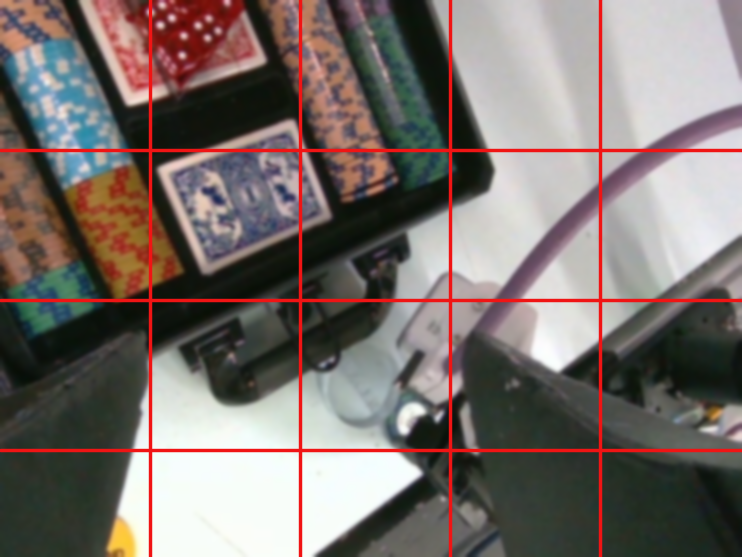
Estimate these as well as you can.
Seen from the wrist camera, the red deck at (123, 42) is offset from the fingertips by 99mm to the left.
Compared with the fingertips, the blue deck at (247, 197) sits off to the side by 33mm to the left.
